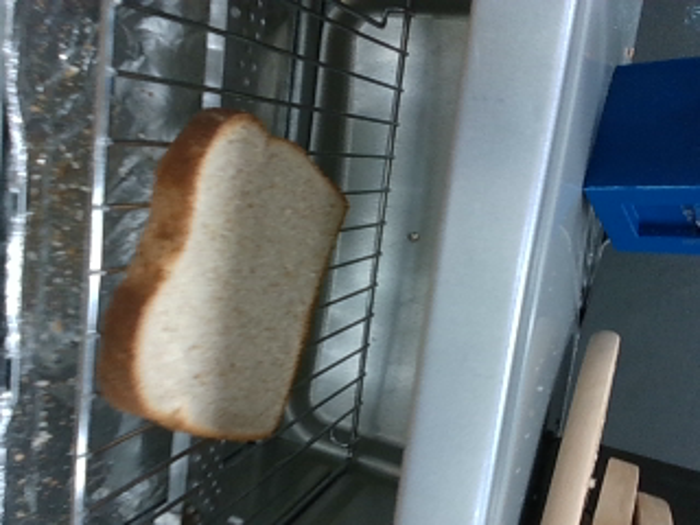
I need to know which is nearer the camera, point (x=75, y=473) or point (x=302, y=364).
point (x=75, y=473)

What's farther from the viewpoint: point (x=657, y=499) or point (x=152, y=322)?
point (x=657, y=499)

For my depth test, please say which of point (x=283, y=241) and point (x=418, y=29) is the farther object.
point (x=418, y=29)

